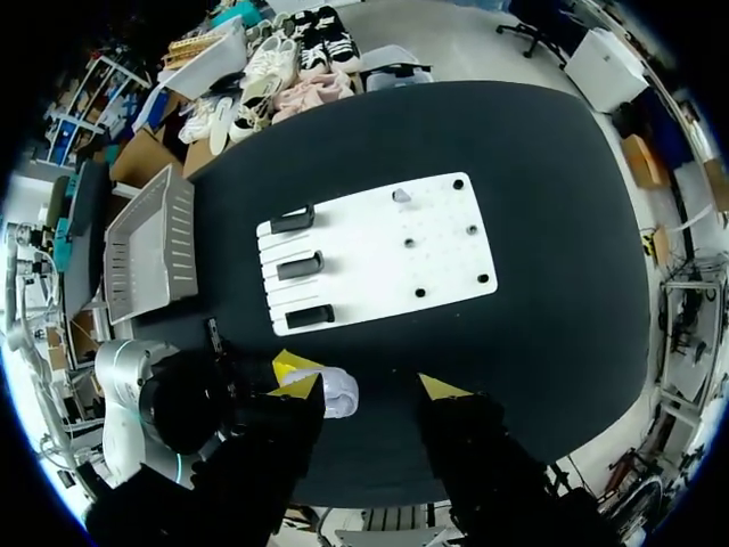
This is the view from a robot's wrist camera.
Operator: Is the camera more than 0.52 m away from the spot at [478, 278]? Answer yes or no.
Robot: No
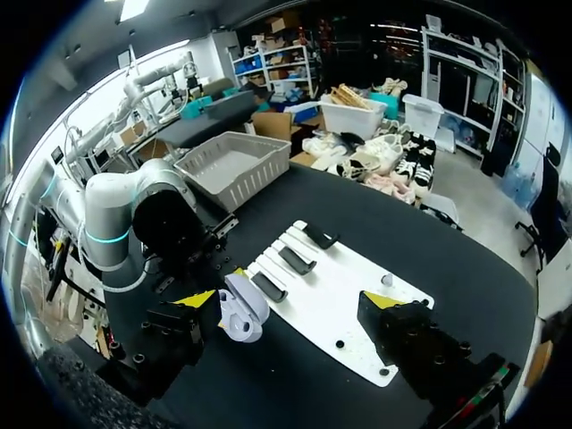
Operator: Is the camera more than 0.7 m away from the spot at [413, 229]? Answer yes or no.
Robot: No
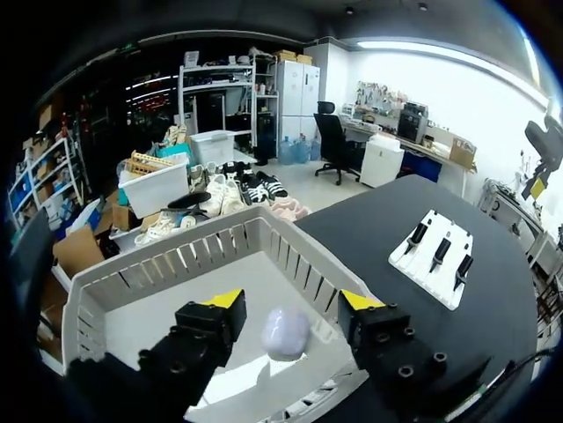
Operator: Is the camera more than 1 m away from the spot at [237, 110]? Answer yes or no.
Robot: Yes
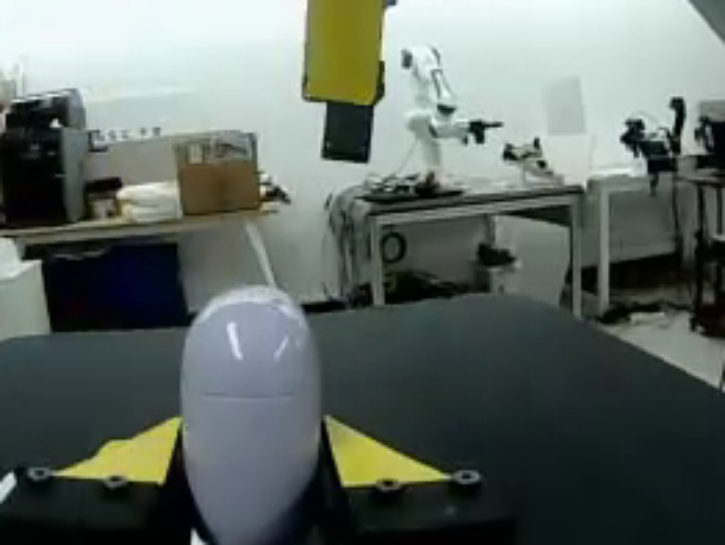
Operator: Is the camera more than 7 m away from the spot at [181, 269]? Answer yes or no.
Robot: No
